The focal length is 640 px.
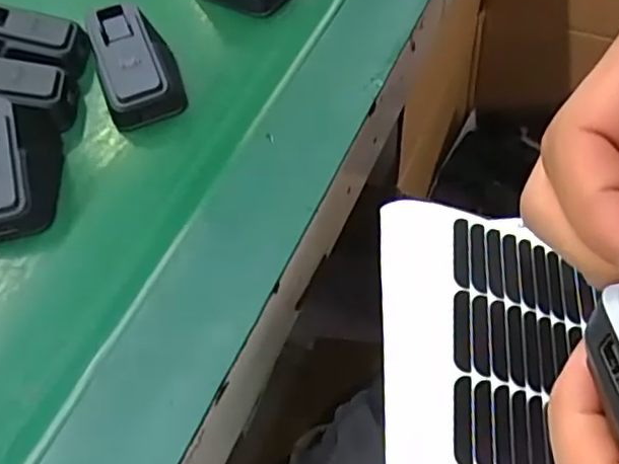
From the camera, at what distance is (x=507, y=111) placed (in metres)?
0.993

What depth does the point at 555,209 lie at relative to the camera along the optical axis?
15.7 cm

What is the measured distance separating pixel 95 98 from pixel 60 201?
76 millimetres

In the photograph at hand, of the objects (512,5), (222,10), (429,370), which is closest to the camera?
(429,370)

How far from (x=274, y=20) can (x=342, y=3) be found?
1.80 inches

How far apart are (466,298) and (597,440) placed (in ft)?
0.467

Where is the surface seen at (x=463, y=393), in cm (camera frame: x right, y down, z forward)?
(6.3, 6.6, 25.4)

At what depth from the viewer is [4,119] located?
34.1 centimetres

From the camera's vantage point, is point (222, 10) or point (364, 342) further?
point (364, 342)

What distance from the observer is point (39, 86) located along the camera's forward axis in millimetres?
374

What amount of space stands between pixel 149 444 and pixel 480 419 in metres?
0.132

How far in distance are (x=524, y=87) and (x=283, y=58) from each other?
2.278 ft

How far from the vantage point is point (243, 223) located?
1.055 ft

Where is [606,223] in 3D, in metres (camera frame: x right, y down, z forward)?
(0.068, -0.002, 0.138)

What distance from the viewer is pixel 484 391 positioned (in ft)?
0.841

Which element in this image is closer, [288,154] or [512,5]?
[288,154]

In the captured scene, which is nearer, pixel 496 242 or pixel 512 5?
pixel 496 242

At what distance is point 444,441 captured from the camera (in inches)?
9.52

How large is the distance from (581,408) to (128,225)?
0.255 m

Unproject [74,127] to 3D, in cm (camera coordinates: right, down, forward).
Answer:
(-13.4, -6.1, 38.7)

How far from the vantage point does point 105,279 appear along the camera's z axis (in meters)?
0.323

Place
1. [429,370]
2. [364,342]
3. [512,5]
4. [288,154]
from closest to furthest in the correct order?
[429,370]
[288,154]
[512,5]
[364,342]

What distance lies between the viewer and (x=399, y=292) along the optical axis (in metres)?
0.280
